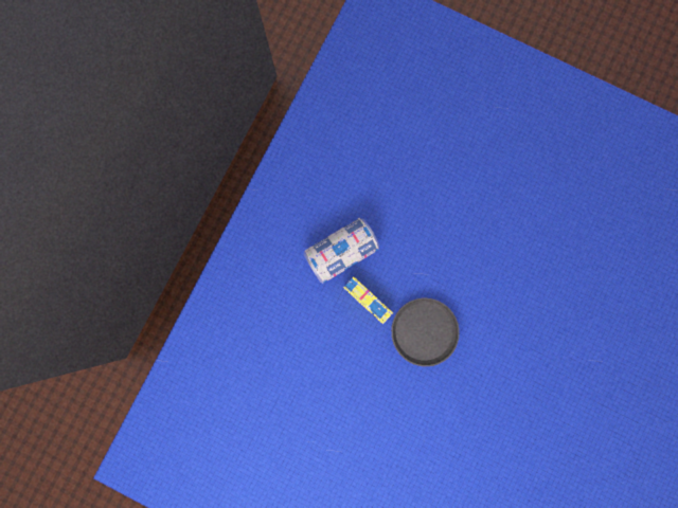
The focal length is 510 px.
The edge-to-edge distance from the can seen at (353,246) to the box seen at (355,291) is 2cm.
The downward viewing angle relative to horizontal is 84 degrees.
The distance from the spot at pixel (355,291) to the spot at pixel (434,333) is 16cm.
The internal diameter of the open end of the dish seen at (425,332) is 12cm.
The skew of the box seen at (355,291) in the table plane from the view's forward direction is 48 degrees.
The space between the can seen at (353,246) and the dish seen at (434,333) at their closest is 11cm.
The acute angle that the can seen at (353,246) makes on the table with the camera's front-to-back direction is 58 degrees.
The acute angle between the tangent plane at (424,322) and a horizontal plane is 0 degrees.
